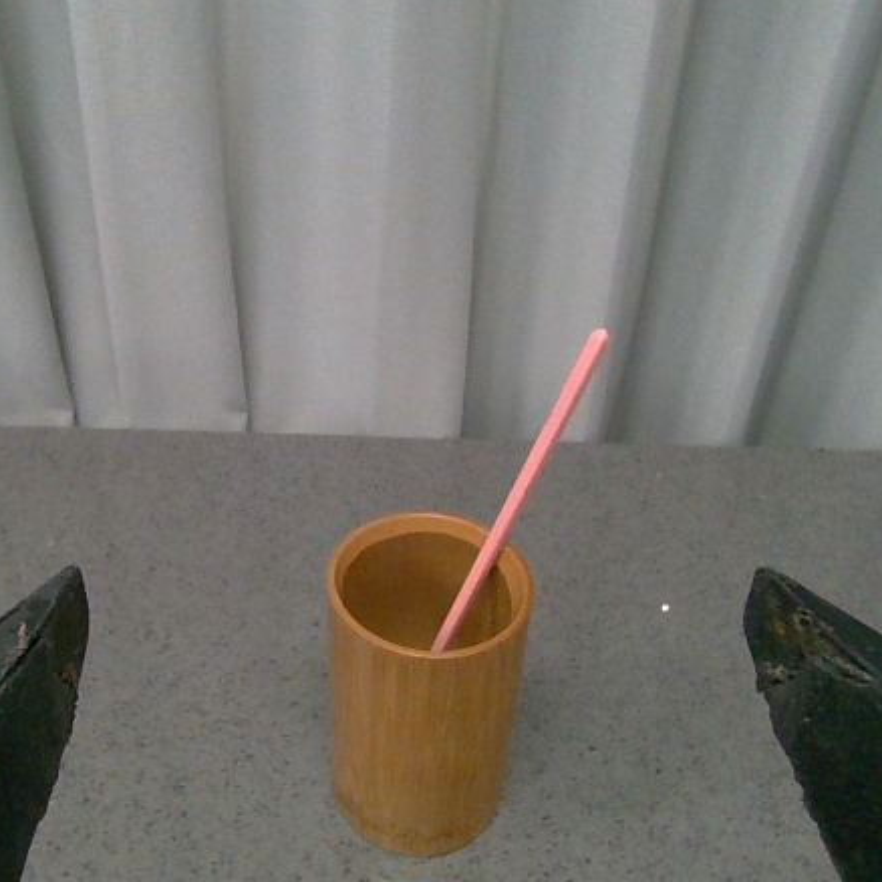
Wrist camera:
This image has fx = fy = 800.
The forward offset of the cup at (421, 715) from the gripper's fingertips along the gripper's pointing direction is 12.7 centimetres.
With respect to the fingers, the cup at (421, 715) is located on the right.
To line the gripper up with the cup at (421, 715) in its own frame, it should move 2.4 centimetres to the right and 18.1 centimetres down.
